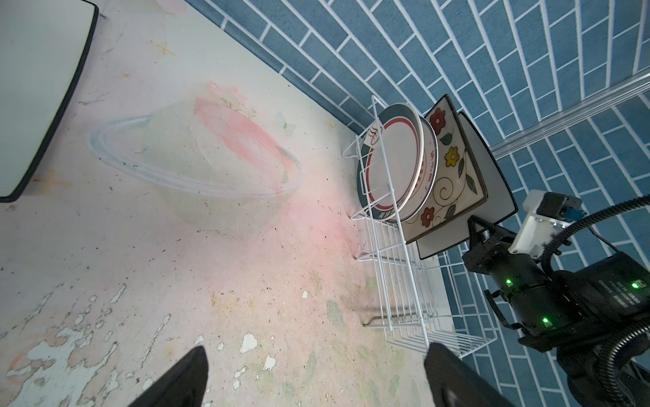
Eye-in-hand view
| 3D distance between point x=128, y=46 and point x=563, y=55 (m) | 0.748 |
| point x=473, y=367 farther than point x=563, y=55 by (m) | 0.184 |
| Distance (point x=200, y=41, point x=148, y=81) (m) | 0.123 |
